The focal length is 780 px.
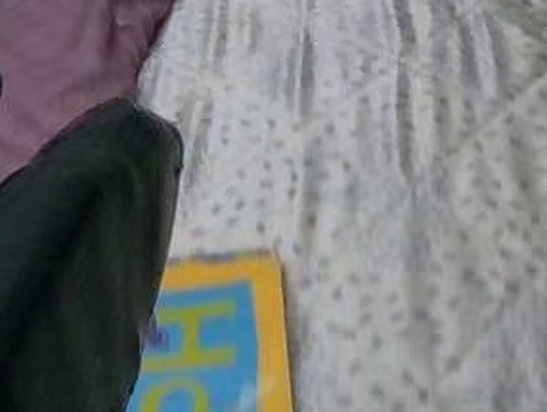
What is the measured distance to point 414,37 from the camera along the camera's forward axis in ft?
1.911

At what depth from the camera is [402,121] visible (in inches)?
20.43

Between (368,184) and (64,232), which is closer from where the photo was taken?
(64,232)

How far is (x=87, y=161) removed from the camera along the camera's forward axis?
81mm

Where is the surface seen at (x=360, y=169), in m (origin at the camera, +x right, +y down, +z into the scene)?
(0.056, -0.023, 0.494)

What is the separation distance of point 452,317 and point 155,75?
298mm

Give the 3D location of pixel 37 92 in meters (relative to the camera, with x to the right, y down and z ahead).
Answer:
(-0.155, -0.076, 0.537)

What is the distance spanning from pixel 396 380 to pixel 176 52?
326 mm

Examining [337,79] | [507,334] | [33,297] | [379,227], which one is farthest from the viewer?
[337,79]

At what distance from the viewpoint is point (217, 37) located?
616 millimetres

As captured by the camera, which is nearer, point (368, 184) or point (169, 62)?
point (368, 184)

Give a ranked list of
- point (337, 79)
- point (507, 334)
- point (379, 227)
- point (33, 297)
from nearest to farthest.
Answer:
1. point (33, 297)
2. point (507, 334)
3. point (379, 227)
4. point (337, 79)

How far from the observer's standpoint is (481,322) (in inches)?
15.97

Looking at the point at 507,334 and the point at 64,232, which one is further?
the point at 507,334

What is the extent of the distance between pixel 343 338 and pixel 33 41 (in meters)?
0.328

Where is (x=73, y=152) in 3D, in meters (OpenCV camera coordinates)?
(-0.020, -0.006, 0.083)

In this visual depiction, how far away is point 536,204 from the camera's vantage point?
453 mm

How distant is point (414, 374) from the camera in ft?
1.291

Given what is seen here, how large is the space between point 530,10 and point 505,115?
130mm

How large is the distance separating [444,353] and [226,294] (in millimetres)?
118

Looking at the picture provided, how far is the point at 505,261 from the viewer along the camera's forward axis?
429 millimetres

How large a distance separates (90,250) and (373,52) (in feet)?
1.717

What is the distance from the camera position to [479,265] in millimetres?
430
